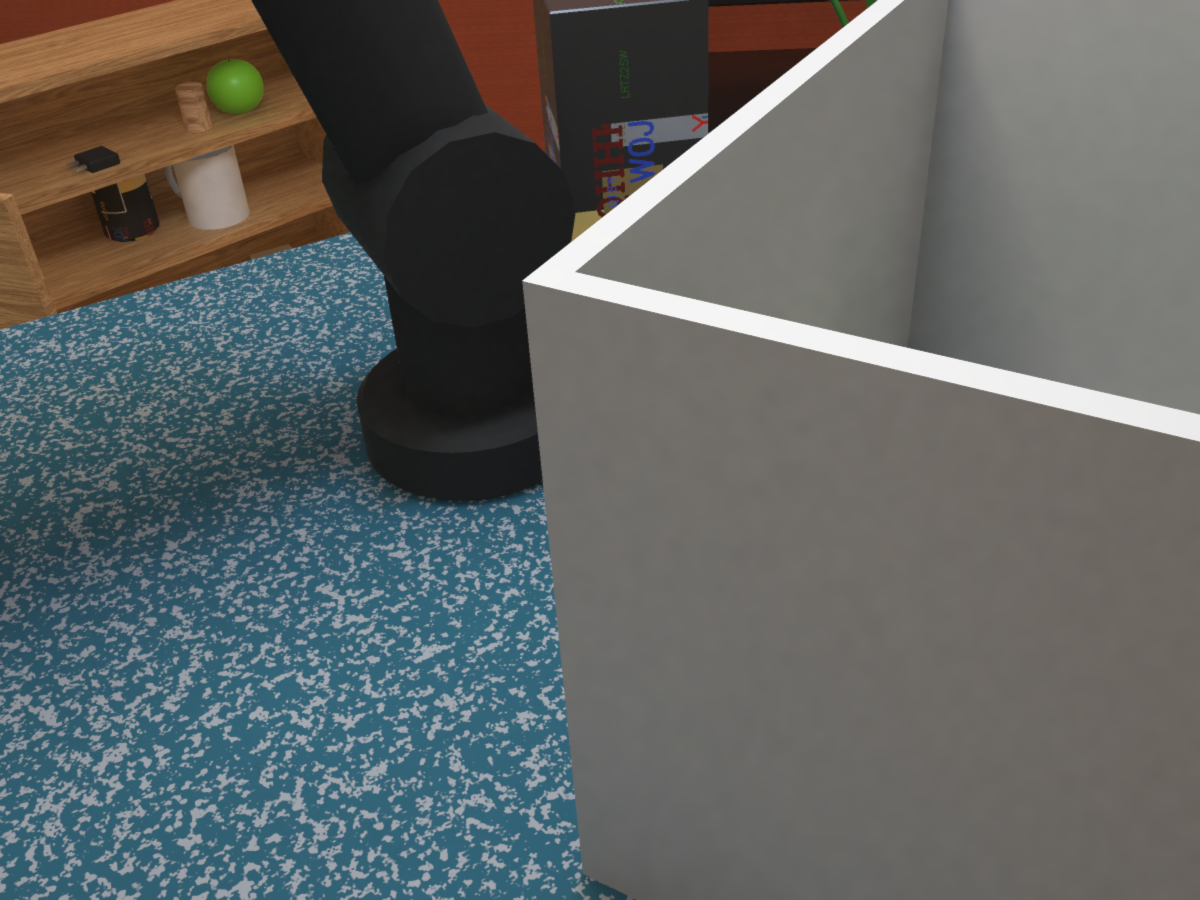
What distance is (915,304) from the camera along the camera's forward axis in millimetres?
545

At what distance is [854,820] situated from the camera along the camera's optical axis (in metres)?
0.303

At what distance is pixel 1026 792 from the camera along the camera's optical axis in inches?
10.49

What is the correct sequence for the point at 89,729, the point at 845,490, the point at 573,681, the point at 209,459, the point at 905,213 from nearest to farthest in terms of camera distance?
the point at 845,490 < the point at 573,681 < the point at 89,729 < the point at 905,213 < the point at 209,459

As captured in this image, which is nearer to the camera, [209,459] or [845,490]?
[845,490]

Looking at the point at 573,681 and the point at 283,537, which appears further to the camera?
the point at 283,537

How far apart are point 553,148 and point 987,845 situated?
39.3cm

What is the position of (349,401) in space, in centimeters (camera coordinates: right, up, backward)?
(-13.4, 2.6, -63.0)

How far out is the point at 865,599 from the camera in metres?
0.260

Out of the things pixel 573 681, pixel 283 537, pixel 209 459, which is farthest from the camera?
pixel 209 459

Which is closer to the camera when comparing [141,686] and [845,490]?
[845,490]

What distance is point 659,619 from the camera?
30.0 centimetres

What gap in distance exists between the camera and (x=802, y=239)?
39.0 cm

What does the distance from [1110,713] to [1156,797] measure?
0.076 feet

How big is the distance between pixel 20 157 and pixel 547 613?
142.7 cm

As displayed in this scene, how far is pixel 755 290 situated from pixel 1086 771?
0.563ft

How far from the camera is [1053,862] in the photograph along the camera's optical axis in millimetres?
274

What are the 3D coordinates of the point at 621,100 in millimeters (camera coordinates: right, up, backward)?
(10, 158, -533)

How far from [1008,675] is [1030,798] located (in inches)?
1.44

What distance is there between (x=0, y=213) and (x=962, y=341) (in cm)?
97.9

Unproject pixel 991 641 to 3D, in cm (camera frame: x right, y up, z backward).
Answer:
(8.2, -4.0, -24.8)

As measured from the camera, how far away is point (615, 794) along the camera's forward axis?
35.4cm

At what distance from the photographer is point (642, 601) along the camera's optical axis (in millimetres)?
299
